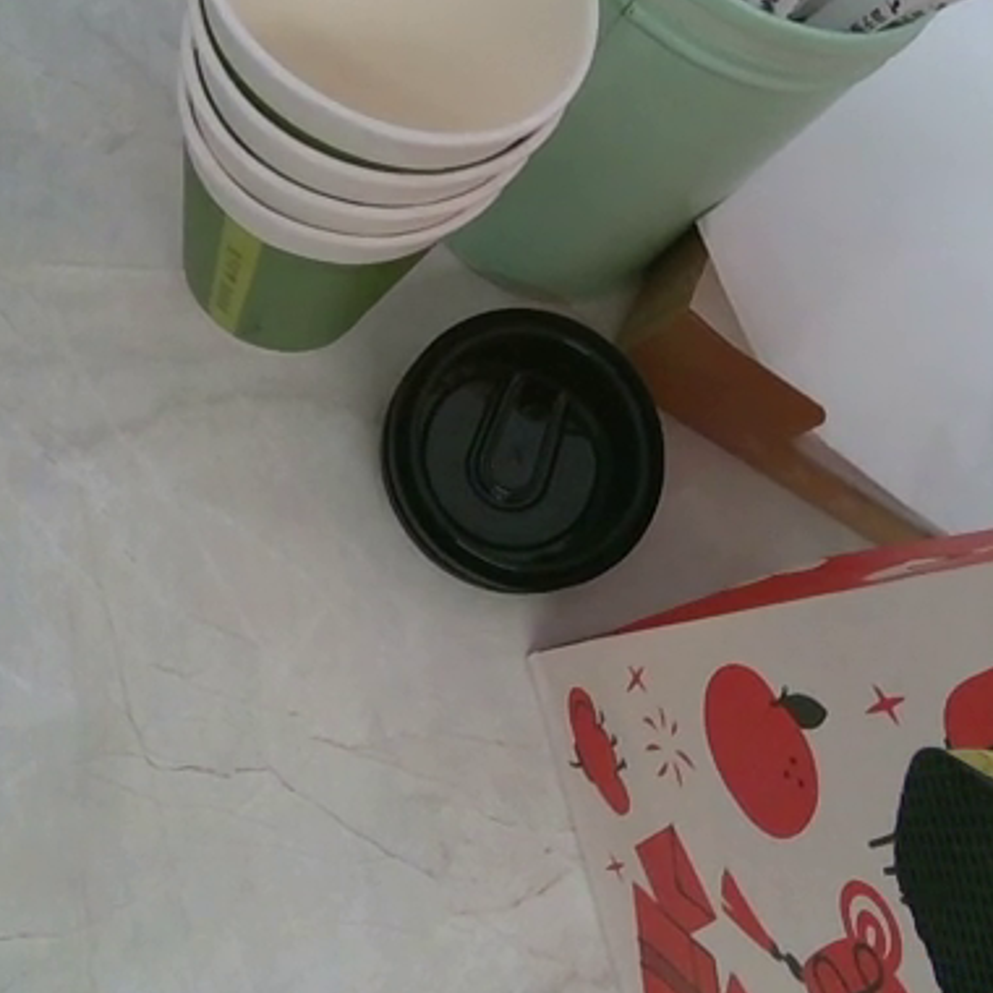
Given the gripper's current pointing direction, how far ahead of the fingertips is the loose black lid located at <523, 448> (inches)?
9.2 inches

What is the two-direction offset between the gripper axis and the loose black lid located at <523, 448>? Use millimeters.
right 45 millimeters, then down 86 millimeters

